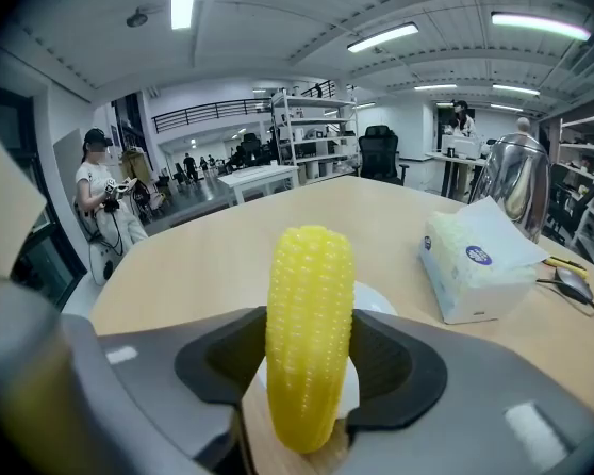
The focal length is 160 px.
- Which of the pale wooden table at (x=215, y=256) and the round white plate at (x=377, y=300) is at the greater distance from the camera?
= pale wooden table
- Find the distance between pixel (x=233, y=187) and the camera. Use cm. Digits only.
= 108.8
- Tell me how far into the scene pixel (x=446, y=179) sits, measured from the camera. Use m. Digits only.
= 1.431
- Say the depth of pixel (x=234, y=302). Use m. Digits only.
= 0.218
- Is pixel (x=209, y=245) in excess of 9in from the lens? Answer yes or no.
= Yes
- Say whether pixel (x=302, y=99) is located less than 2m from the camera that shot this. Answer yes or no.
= No
